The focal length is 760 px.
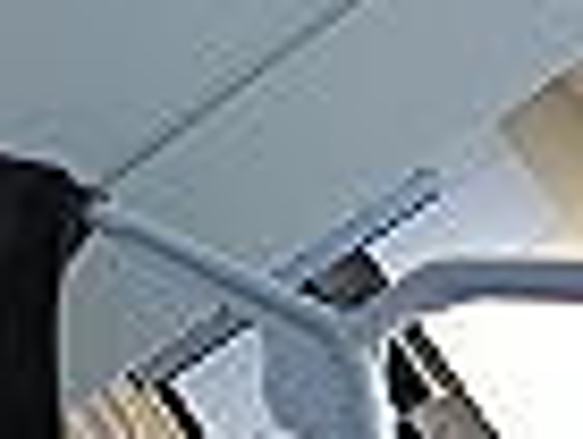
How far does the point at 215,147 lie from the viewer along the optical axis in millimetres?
423

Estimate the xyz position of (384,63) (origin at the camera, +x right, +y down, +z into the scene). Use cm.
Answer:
(4.9, -8.5, 42.1)

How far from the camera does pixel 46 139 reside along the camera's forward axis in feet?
1.385

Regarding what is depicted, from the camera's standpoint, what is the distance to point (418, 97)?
423 millimetres

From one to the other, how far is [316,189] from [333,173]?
13 millimetres

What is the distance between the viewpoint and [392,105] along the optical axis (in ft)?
1.390

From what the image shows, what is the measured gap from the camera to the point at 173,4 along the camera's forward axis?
419 mm

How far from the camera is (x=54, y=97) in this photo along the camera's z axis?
420mm

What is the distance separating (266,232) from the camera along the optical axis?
1.406 ft

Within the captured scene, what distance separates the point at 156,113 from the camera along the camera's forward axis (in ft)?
1.392

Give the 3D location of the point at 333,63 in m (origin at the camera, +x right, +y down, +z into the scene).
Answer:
(0.022, -0.085, 0.421)

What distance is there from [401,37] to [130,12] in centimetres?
14.9

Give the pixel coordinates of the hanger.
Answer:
(367, 341)

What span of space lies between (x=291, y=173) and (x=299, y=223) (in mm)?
29

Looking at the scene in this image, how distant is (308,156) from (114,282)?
13.3 cm
